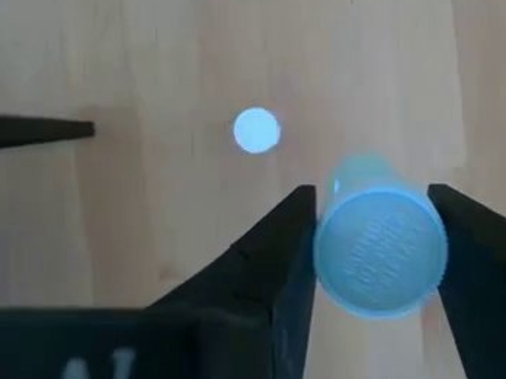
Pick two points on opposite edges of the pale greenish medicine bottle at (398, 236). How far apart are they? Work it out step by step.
Actual size ≈ 2.3 cm
Edge pixels: (316, 236), (445, 236)
Size in pixels = 445 - 316 = 129 px
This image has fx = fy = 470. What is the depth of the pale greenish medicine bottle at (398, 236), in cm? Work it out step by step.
Depth = focal length * actual size / size in pixels = 470 * 2.3 / 129 = 8.4 cm
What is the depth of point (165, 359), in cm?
3.5
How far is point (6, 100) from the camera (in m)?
0.324
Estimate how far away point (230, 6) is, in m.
0.333
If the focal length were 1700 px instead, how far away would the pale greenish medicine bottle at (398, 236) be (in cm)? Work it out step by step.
Depth = focal length * actual size / size in pixels = 1700 * 2.3 / 129 = 30.3 cm
